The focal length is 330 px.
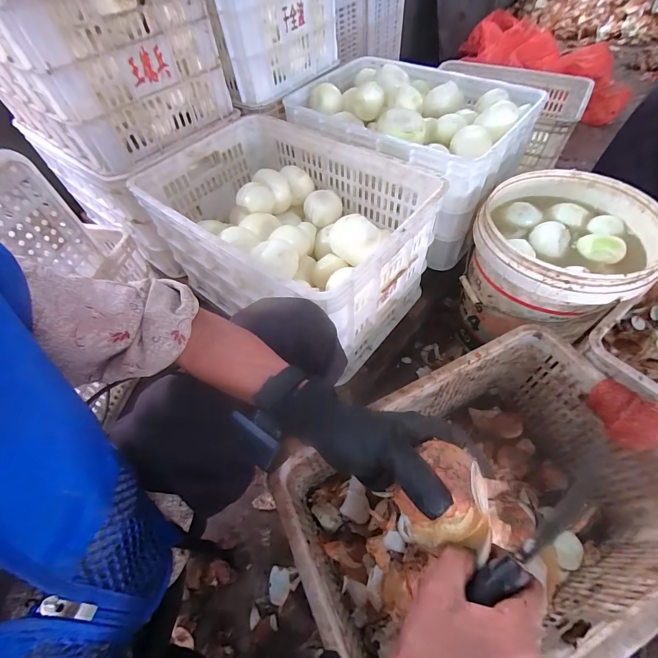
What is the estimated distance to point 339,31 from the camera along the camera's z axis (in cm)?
111.8

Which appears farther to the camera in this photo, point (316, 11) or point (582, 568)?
point (316, 11)

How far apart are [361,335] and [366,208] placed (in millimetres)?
299

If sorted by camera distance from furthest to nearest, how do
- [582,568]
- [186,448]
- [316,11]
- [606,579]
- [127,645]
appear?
[316,11], [582,568], [606,579], [186,448], [127,645]

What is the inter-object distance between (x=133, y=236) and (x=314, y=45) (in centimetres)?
63.9

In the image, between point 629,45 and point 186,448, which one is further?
point 629,45

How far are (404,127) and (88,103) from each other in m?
0.57

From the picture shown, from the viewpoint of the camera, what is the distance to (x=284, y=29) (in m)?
0.72

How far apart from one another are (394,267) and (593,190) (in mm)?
458

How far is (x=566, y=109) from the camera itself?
1.09m

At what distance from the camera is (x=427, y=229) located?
58.7 centimetres

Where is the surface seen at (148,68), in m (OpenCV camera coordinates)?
(-0.325, -0.469, 0.589)

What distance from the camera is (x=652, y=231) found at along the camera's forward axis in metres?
0.59

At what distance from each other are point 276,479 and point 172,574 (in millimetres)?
157

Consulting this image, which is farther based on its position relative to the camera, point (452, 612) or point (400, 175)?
point (400, 175)

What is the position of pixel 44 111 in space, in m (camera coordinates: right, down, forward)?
(-0.523, -0.399, 0.601)

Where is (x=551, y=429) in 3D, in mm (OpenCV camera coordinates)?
(436, 196, 640)

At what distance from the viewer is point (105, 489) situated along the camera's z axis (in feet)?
0.80

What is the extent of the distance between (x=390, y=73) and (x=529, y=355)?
0.73 m

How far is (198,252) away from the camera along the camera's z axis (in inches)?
24.65

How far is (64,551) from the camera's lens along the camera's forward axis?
0.22 meters

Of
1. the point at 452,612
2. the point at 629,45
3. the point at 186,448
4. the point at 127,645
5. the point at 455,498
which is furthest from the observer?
the point at 629,45

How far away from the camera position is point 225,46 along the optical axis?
70.2 centimetres
